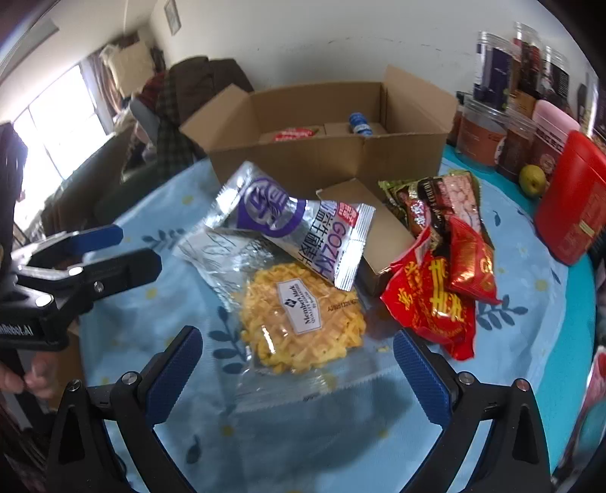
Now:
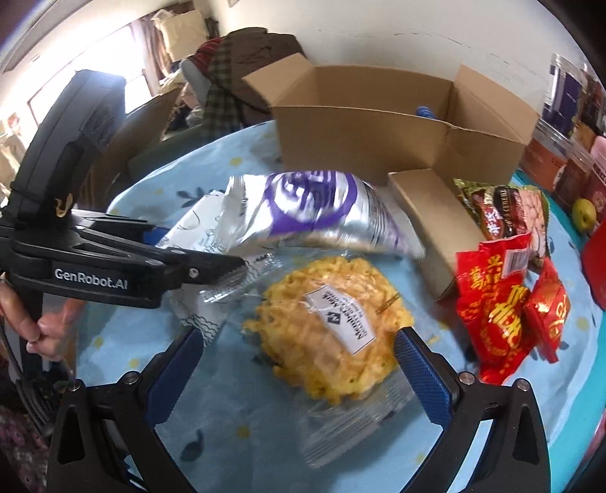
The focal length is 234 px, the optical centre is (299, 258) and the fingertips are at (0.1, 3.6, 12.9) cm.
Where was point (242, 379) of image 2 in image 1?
[221, 387]
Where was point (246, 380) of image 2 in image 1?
[223, 386]
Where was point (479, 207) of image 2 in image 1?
[404, 203]
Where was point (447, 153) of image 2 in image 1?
[367, 161]
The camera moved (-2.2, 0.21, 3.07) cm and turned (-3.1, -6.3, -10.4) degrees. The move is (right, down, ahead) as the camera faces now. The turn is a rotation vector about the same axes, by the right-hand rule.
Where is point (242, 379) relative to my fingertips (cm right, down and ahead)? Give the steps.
Same point in image 1: (221, 387)
Lens distortion: too large to triangulate
Estimated depth ≈ 12.3 cm
Right of the camera ≈ -3.3 cm
Down from the camera ≈ 7.2 cm
From the fingertips = (right, down, depth) − fingertips = (-3.3, 7.2, 12.3) − (0.1, 3.6, 12.9) = (-3.4, 3.6, -0.6) cm
Between the fingers? no
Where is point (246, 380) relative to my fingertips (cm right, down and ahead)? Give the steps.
Same point in image 1: (223, 386)
Lens distortion: too large to triangulate
Estimated depth ≈ 12.2 cm
Right of the camera ≈ -3.1 cm
Down from the camera ≈ 7.2 cm
From the fingertips = (right, down, depth) − fingertips = (-3.1, 7.2, 12.2) − (0.1, 3.6, 12.9) = (-3.2, 3.6, -0.7) cm
Between the fingers? no
